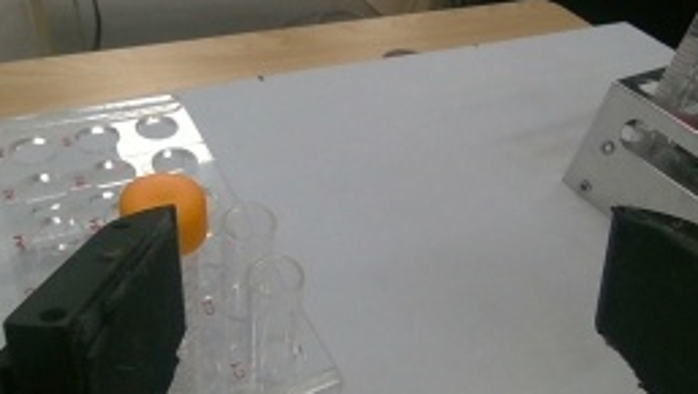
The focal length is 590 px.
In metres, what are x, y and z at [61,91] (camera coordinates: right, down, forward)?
(-0.201, -0.073, 0.408)

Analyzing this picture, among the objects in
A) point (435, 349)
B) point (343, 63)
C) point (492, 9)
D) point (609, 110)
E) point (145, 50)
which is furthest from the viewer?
point (492, 9)

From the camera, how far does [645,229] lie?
0.296 ft

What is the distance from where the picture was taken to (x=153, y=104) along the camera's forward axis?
0.255 m

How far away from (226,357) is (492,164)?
262mm

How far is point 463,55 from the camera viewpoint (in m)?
0.498

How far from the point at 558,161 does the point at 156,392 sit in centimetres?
36.5

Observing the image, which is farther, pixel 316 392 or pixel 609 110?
pixel 609 110

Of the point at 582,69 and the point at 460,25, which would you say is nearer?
the point at 582,69

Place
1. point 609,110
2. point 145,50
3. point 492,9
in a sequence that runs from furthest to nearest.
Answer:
point 492,9, point 145,50, point 609,110

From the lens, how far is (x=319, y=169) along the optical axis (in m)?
0.354

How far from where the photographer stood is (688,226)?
8.8 centimetres

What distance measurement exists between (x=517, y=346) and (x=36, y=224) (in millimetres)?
212

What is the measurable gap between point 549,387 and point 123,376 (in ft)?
0.767

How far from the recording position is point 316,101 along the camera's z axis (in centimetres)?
40.9

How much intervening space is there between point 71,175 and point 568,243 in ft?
0.861

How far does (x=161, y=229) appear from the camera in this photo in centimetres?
8.8

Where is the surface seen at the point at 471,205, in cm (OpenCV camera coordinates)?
(7.2, 0.5, 35.2)

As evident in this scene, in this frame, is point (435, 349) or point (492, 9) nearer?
point (435, 349)

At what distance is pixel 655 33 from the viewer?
118.9 centimetres

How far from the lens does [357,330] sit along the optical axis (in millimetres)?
270

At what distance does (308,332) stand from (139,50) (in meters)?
0.360

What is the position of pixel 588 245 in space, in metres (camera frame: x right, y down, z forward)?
(0.137, 0.029, 0.341)
